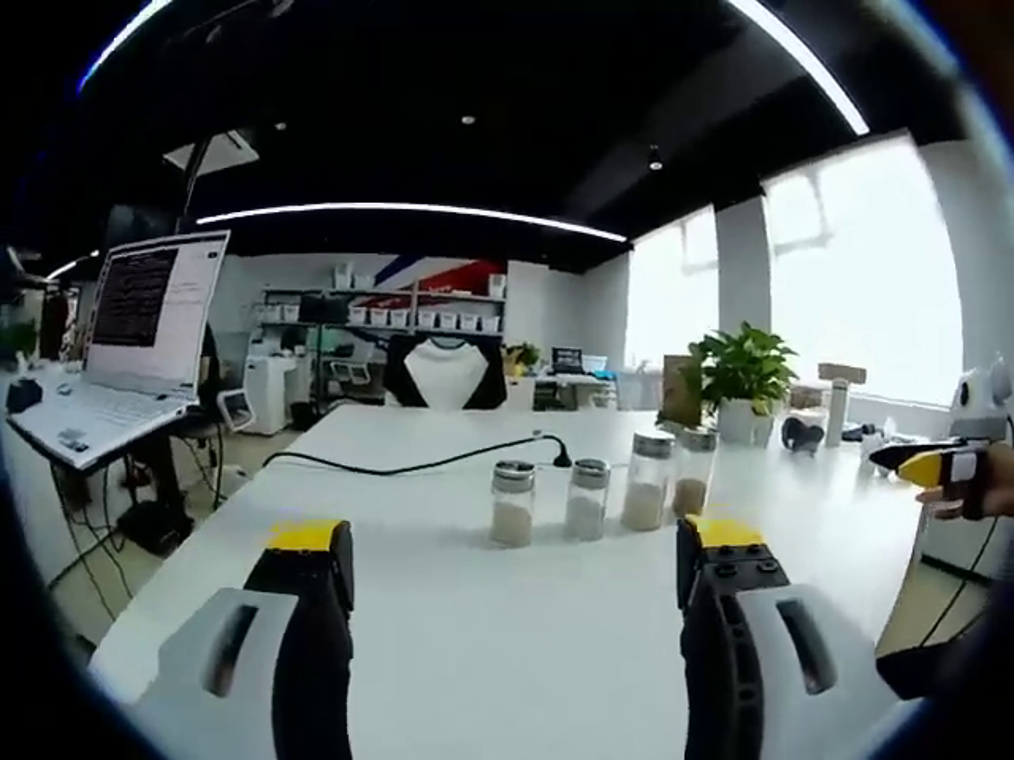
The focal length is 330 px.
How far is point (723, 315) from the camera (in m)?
2.600
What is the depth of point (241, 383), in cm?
146.0
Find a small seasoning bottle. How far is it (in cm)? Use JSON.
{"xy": [512, 475], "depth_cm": 32.5}
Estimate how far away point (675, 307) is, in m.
3.349
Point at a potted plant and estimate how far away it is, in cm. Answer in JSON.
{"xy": [740, 376], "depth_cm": 82.2}
